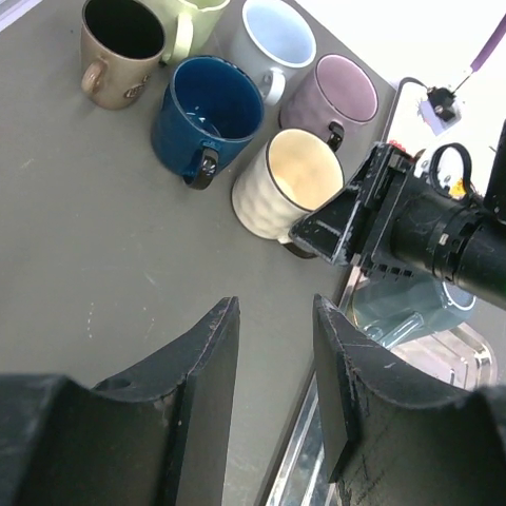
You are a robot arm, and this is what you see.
Q: Sweeping the blue mug @ (211, 113) closer to the cream mug @ (293, 176): fingers go on which side of the blue mug @ (211, 113), left or right, in the camera view?
A: left
Q: After a quarter turn clockwise, is the blue mug @ (211, 113) below or above the cream mug @ (293, 176)?
A: above
